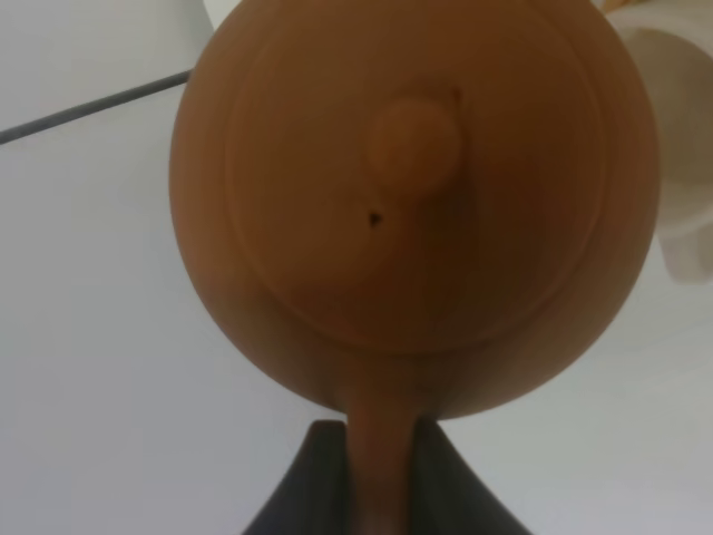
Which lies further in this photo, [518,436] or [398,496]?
[518,436]

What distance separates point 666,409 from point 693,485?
0.118ft

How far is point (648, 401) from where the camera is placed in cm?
25.9

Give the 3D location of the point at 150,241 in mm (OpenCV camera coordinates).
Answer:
(-94, -11, 313)

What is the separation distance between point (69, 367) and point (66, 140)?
10.2 cm

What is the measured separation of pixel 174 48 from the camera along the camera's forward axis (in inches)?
11.49

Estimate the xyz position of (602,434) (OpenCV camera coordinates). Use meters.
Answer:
(0.095, 0.065, 0.263)

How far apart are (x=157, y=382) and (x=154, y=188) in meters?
0.09

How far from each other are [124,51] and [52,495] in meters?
0.21

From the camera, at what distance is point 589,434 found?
26.4cm

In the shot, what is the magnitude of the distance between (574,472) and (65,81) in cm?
26.5

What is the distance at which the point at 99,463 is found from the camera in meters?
0.32

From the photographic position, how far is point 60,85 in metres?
0.29

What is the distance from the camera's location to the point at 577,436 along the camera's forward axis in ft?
0.87

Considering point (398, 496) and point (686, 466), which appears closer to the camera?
point (398, 496)

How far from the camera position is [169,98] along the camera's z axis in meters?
0.30

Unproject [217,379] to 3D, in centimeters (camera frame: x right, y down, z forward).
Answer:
(-6.7, 5.5, 32.9)

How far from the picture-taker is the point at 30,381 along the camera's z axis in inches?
12.25

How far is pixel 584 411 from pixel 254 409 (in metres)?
0.15

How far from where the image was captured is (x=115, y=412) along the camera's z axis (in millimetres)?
320
